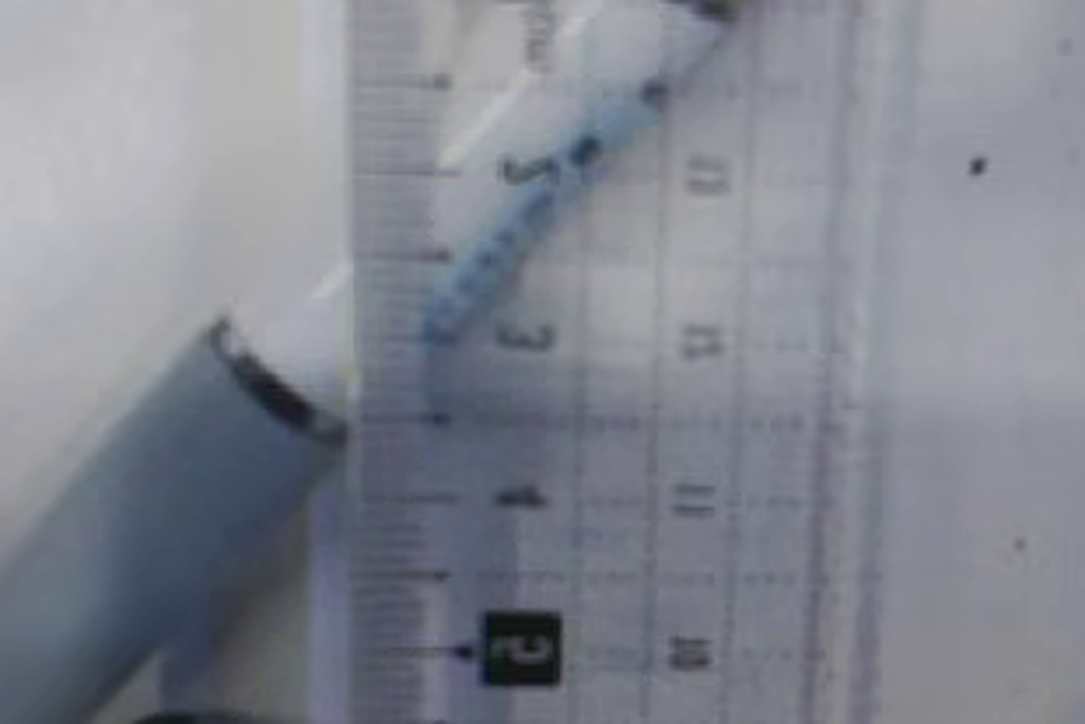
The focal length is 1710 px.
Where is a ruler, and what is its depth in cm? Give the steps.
Location: (614, 491)
Edge pixels: (351, 487), (876, 487)
Size in pixels = 876 - 351 = 525 px
True size ≈ 3.6 cm
Distance = focal length · true size / size in pixels = 1710 · 3.6 / 525 = 11.7 cm
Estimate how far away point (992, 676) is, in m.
0.12
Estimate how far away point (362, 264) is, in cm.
10.5
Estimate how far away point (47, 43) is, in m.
0.11
